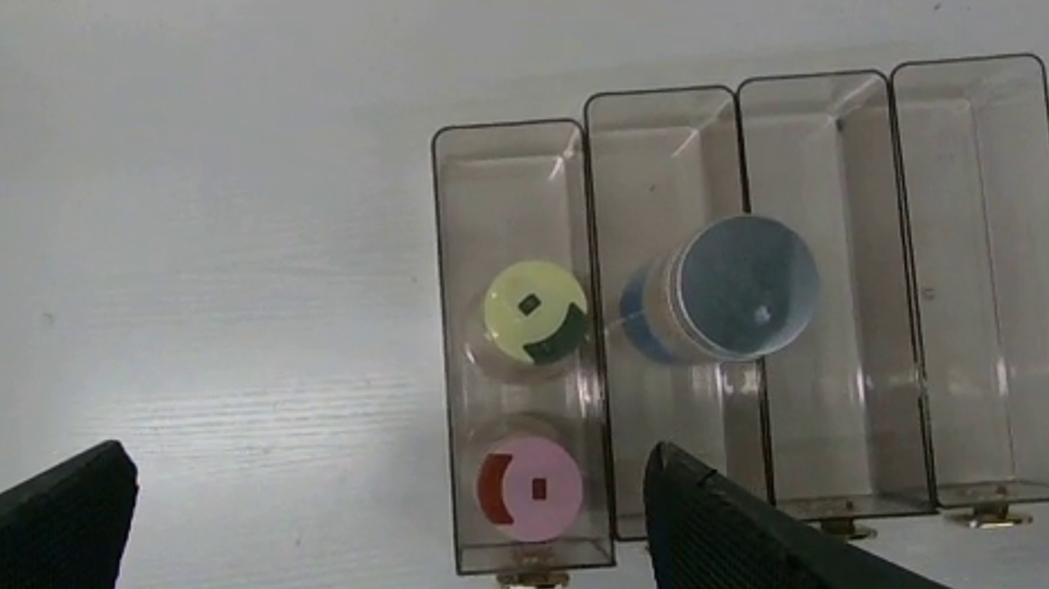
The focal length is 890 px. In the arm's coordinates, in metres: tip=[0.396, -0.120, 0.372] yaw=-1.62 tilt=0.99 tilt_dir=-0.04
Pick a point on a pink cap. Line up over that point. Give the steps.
Pink cap: pixel (526, 486)
Going straight down, the gripper lands at: (422, 452)
Gap right in the picture ≈ 0.049 m
Gap up in the picture ≈ -0.015 m
Picture right, in the arm's axes = (cos(yaw), sin(yaw)) = (cos(-1.62), sin(-1.62)) = (-0.049, -0.999)
Picture up, in the arm's axes = (-sin(yaw), cos(yaw)) = (0.999, -0.049)
Move = gap right × picture right + gap up × picture up = 0.049 × (-0.049, -0.999) + (-0.015) × (0.999, -0.049) = (-0.017, -0.048) m
Target = tip + move = (0.396, -0.120) + (-0.017, -0.048) = (0.379, -0.168) m
Length of the move = √((-0.017)² + (-0.048)²) = 0.051 m
Already lined up (within 0.02 m)? 0.051 ≥ 0.02, so no
